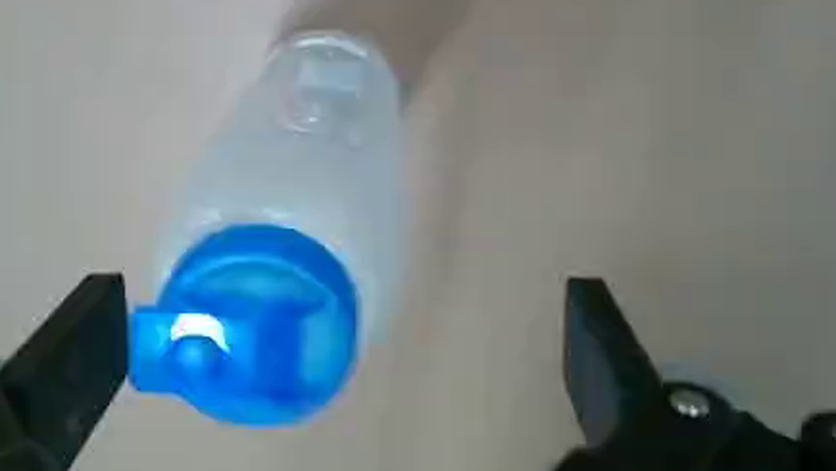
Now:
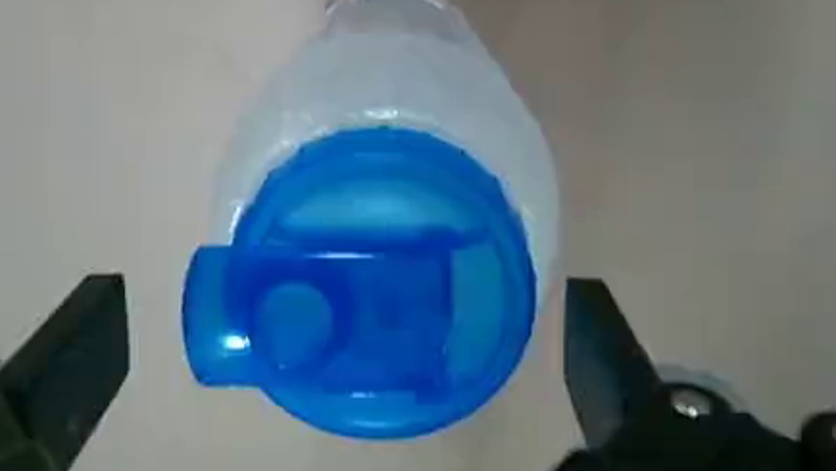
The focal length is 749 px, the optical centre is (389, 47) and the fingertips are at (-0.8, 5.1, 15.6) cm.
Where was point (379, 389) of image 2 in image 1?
[256, 397]
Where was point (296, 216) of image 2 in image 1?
[203, 287]
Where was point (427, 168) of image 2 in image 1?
[291, 259]
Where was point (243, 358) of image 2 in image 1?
[165, 380]
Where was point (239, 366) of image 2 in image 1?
[163, 385]
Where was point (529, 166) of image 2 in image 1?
[376, 243]
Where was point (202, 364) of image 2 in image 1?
[139, 385]
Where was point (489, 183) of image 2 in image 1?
[333, 269]
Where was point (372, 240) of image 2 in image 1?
[253, 306]
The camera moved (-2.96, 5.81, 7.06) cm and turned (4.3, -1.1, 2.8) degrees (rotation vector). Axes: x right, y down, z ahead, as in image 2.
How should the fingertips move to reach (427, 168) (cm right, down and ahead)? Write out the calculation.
Same point in image 1: (291, 259)
Lens distortion: small
Without the rotation = (291, 259) rotated by (-4.3, 1.1, -2.8) degrees = (315, 325)
Parallax in y = 325 - 168 = 157 px
Pixels from centre = 325 - 47 = 278 px
Depth = (focal length × move down - pixels from centre × move ahead) / parallax = (749 × 5.81 - 278 × 7.06) / 157 = (4351.69 - 1962.68) / 157 = 2389.01 / 157 = 15.2 cm
Right of the camera = (x - centre x) × depth / focal length = (427 - 389) × 15.2 / 749 = 0.8 cm
Down from the camera = (y - centre y) × depth / focal length = (168 - 47) × 15.2 / 749 = 2.5 cm
From the fingertips = (right, down, depth) - fingertips = (0.8, 2.5, 15.2) - (-0.8, 5.1, 15.6) = (1.6, -2.6, -0.4) cm
Between the fingers? no
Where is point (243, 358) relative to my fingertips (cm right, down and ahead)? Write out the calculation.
Same point in image 1: (165, 380)
Lens distortion: small
Without the rotation = (165, 380) rotated by (-4.3, 1.1, -2.8) degrees = (191, 458)
Parallax in y = 458 - 358 = 100 px
Pixels from centre = 458 - 47 = 411 px
Depth = (focal length × move down - pixels from centre × move ahead) / parallax = (749 × 5.81 - 411 × 7.06) / 100 = (4351.69 - 2901.66) / 100 = 1450.03 / 100 = 14.5 cm
Right of the camera = (x - centre x) × depth / focal length = (243 - 389) × 14.5 / 749 = -2.8 cm
Down from the camera = (y - centre y) × depth / focal length = (358 - 47) × 14.5 / 749 = 6.0 cm
From the fingertips = (right, down, depth) - fingertips = (-2.8, 6.0, 14.5) - (-0.8, 5.1, 15.6) = (-2.0, 0.9, -1.1) cm
Between the fingers? maybe
